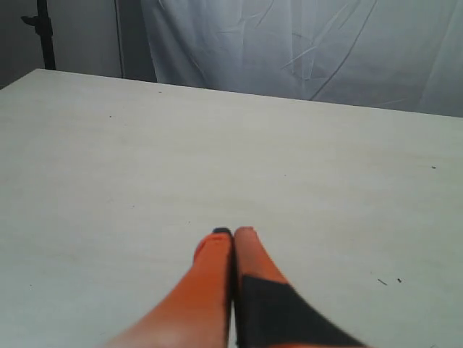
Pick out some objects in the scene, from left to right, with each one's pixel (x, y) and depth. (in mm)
- black metal stand: [42, 24]; 747 mm
- translucent plastic sheet: [407, 55]; 755 mm

